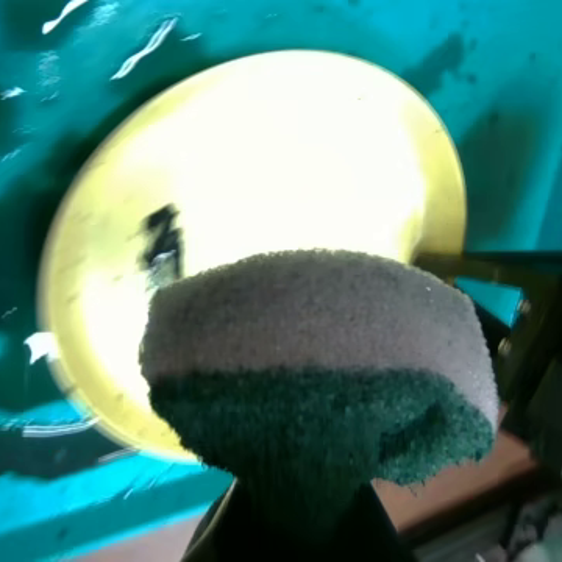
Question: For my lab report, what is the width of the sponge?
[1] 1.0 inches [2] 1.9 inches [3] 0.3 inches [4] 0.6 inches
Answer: [2] 1.9 inches

